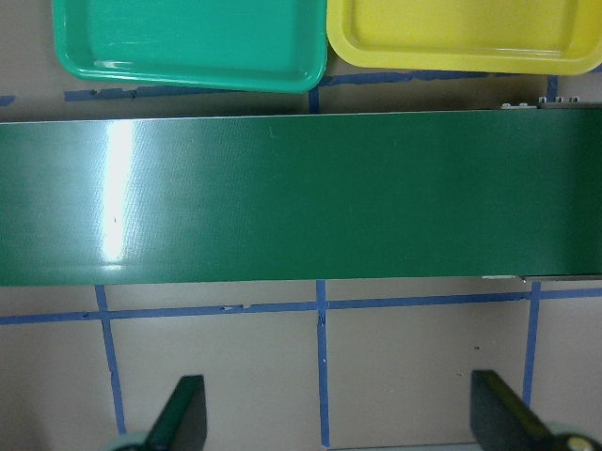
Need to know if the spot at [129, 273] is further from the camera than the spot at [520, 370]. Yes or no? no
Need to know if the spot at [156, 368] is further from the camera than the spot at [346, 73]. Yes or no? yes
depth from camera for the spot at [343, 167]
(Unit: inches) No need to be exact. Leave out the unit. 15
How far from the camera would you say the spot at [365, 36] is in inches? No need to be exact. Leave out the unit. 17
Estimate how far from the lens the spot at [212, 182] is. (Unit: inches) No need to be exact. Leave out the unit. 15
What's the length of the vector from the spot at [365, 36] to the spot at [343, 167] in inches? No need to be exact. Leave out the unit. 5
